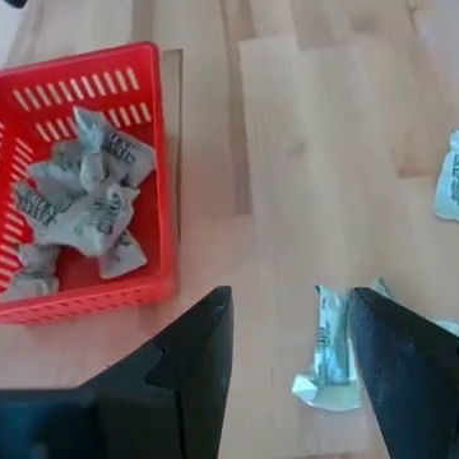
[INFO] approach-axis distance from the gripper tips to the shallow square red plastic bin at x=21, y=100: 166 millimetres
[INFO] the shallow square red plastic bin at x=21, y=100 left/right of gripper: left
